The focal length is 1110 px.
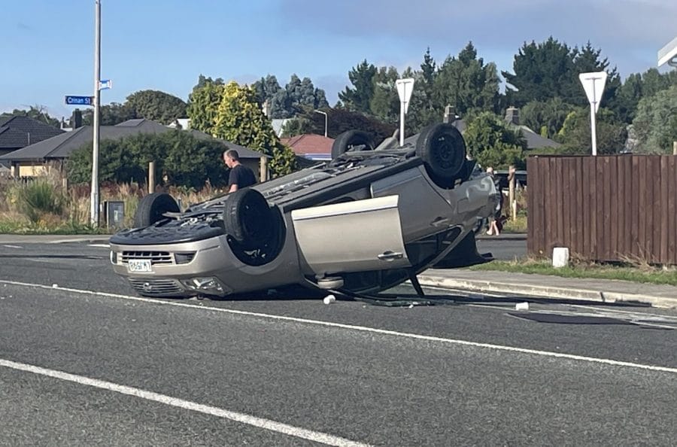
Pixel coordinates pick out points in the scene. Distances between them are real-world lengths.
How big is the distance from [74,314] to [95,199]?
20.2 m

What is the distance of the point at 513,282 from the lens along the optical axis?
1638cm

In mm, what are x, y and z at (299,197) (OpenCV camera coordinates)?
(-442, -291, 12453)

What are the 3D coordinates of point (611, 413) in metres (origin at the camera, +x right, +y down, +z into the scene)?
(1.78, 1.24, 7.28)

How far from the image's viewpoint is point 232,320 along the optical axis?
437 inches

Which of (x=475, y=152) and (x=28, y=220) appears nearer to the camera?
(x=28, y=220)

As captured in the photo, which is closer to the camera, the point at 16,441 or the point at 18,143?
the point at 16,441

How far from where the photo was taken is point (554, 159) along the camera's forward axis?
753 inches

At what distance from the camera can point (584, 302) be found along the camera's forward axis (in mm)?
14586

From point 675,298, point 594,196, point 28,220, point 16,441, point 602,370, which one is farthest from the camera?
point 28,220

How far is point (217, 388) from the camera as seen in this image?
7809 millimetres

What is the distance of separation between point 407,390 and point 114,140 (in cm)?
4302

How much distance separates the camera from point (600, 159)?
1858 centimetres

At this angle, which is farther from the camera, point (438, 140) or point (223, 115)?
point (223, 115)

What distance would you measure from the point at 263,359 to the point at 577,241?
10855 millimetres

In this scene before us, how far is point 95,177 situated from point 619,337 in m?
22.9

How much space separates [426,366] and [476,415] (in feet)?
5.60

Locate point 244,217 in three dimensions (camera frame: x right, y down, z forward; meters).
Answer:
(-1.01, -0.07, 11.93)

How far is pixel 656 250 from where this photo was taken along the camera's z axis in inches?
701

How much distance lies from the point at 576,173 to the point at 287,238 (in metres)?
8.10

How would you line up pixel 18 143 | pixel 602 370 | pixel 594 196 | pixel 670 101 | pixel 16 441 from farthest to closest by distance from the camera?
pixel 18 143 > pixel 670 101 > pixel 594 196 > pixel 602 370 > pixel 16 441

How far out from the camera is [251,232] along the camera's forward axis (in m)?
12.0

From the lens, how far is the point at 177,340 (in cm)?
986
